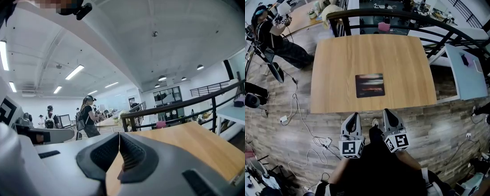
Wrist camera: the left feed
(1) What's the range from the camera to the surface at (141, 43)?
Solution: 2.43 metres
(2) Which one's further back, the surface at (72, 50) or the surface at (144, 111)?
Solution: The surface at (72, 50)
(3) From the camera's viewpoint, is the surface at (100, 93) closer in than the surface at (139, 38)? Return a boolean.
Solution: False
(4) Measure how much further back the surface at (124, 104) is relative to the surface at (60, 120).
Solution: 3.88 metres
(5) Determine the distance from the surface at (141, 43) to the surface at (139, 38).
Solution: 0.34 metres
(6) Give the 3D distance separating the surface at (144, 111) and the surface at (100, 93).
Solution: 6.31 metres
